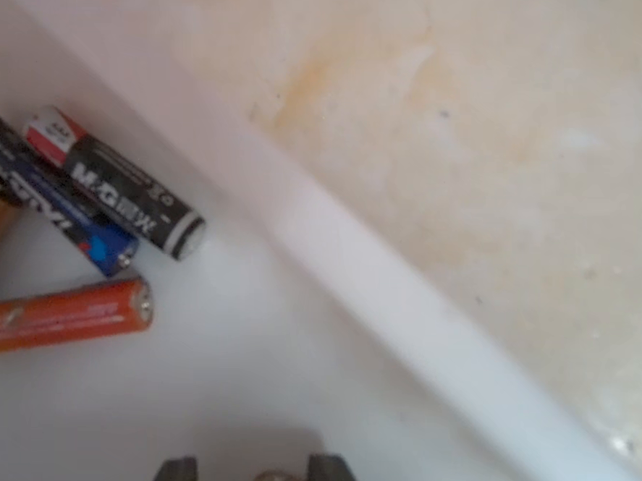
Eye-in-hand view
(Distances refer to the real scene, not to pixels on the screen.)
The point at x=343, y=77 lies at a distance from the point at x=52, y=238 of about seven centimetres.
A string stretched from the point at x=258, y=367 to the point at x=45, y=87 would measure eight centimetres.
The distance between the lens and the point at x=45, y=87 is ten centimetres.
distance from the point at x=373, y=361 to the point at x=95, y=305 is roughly five centimetres
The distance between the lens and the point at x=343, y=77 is ten centimetres.
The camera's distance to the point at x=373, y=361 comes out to ten centimetres.
